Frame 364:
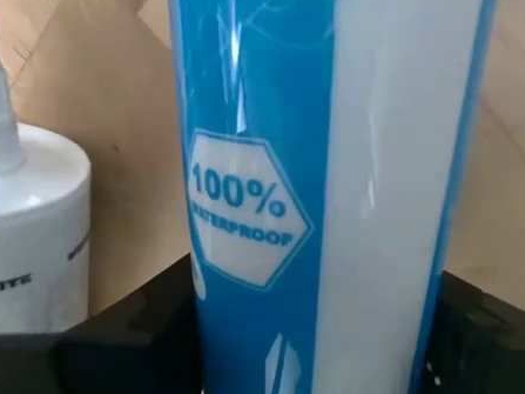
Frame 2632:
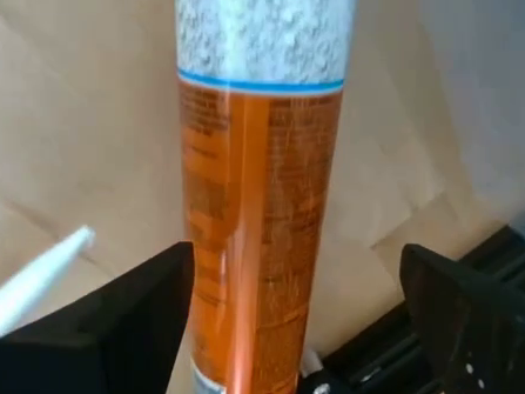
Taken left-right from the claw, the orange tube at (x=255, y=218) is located 13 millimeters to the left.
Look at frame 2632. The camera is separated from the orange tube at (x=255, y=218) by 109 millimeters.
